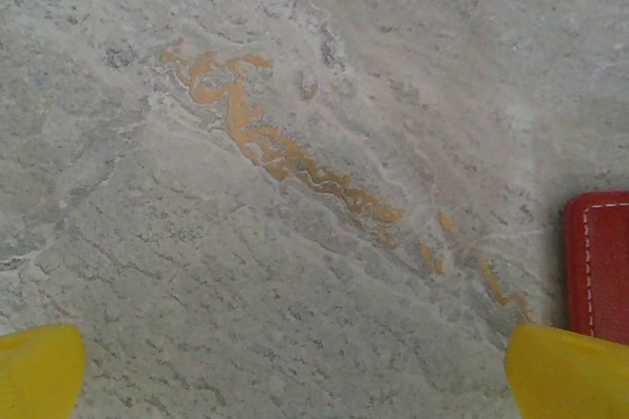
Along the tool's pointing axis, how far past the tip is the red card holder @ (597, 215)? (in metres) 0.018m
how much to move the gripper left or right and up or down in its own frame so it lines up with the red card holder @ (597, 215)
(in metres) right: 0.071m; up: 0.024m
